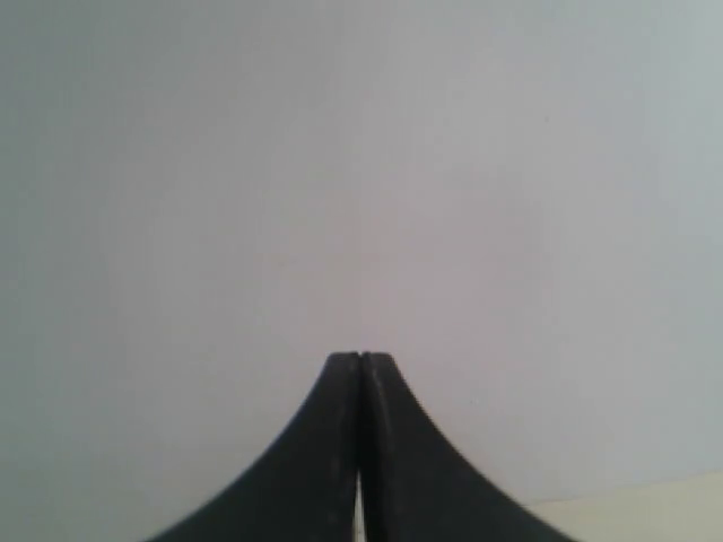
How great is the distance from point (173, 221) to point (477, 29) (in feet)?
1.275

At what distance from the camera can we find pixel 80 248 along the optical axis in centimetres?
58.0

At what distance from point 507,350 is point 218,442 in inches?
14.52

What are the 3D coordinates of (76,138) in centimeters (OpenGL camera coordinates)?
(-28.2, 10.7, -55.9)

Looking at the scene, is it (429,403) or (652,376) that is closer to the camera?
(429,403)

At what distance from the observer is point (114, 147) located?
567 mm

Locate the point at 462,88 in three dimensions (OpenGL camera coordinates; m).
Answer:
(0.115, 0.176, -0.623)

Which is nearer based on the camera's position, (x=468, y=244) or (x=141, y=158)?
(x=141, y=158)

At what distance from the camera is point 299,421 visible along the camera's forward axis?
8.7 centimetres

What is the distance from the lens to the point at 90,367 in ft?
1.985

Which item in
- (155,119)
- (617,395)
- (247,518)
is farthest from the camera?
(617,395)

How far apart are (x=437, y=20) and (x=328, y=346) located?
1.263ft

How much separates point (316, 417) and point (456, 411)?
66.3 cm

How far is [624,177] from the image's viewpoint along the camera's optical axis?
683mm

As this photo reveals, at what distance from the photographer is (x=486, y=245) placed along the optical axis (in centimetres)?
67.1

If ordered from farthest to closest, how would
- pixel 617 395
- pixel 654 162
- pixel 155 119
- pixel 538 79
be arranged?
pixel 617 395, pixel 654 162, pixel 538 79, pixel 155 119

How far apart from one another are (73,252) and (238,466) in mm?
309

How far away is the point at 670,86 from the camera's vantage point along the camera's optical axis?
26.14 inches

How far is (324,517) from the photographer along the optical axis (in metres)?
0.062

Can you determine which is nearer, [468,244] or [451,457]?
[451,457]

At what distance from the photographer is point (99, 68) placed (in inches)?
21.65

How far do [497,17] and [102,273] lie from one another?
0.506 meters

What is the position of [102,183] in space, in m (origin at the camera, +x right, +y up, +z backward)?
(-0.262, 0.064, -0.571)
